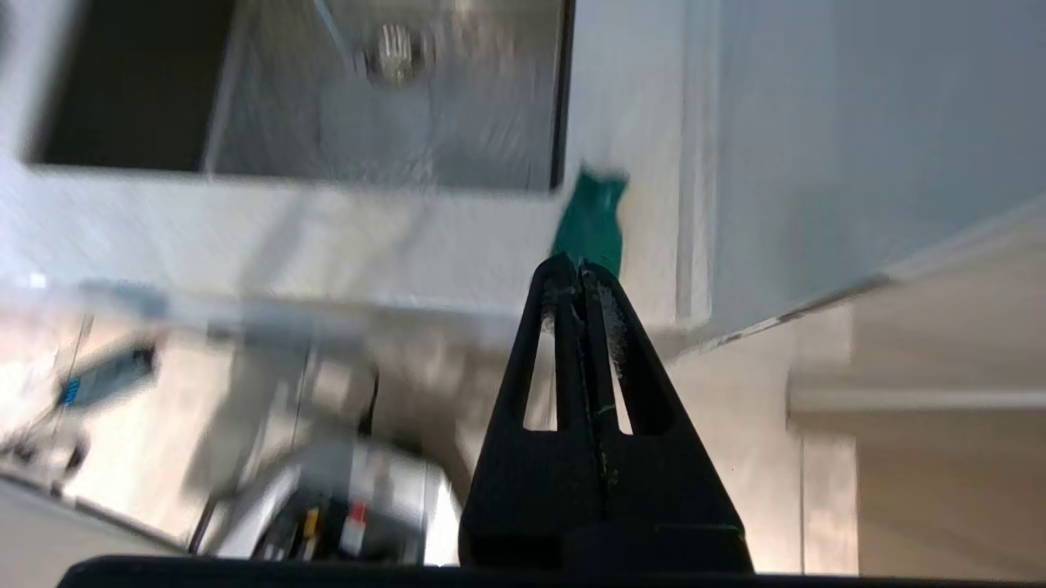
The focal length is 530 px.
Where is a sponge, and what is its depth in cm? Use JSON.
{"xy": [591, 220], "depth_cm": 47.6}
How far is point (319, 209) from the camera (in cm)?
48.3
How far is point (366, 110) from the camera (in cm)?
70.8
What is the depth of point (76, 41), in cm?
53.0
